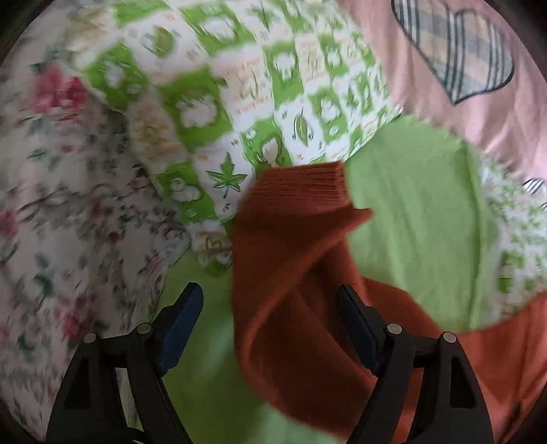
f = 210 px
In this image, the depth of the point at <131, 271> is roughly 14.1 cm.
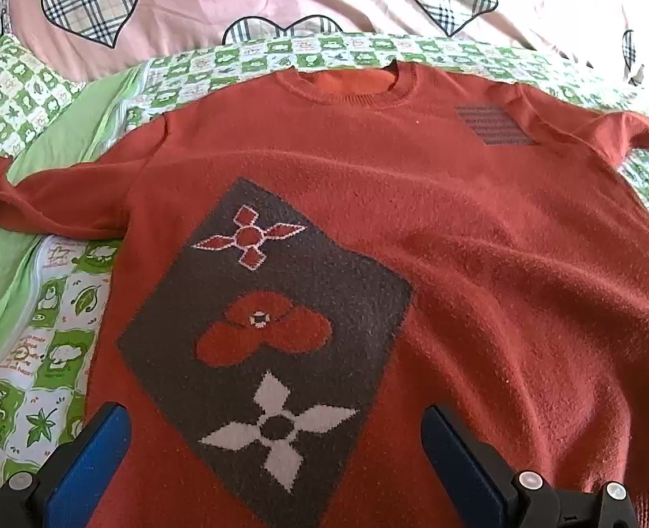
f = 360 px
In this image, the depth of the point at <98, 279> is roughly 22.3 cm.
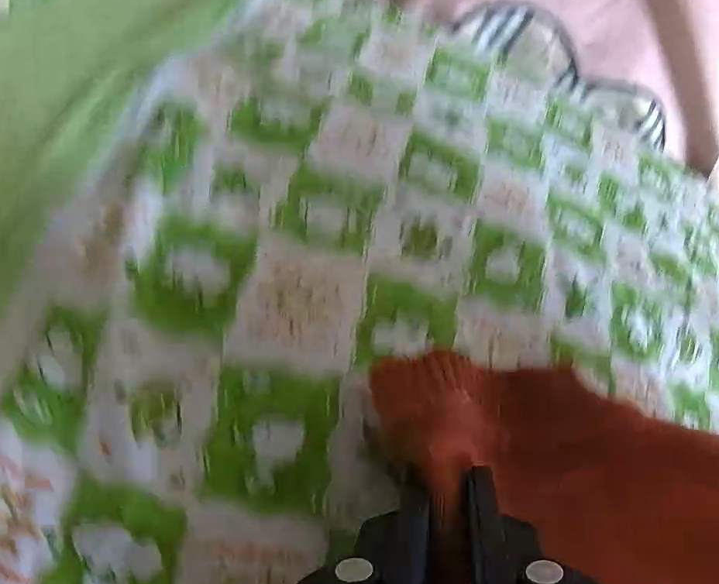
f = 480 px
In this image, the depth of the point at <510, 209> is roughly 22.5 cm.
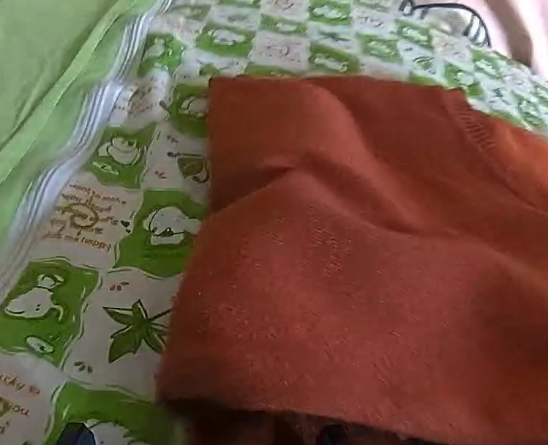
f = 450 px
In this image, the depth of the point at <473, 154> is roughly 27.6 cm.
